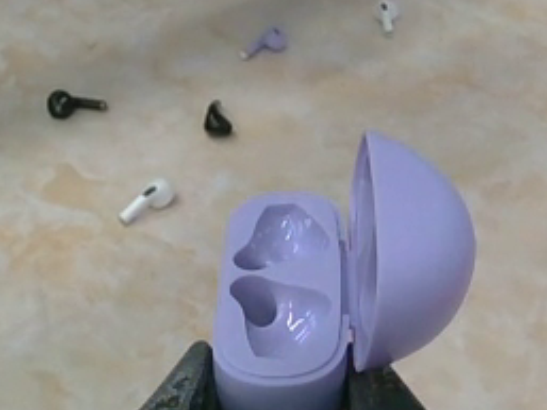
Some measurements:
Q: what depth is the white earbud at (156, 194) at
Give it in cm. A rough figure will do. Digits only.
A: 42
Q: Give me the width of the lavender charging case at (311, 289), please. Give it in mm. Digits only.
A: 47
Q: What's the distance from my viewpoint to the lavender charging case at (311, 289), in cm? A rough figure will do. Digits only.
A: 13
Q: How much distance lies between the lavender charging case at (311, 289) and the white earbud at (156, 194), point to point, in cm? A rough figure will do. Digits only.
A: 30
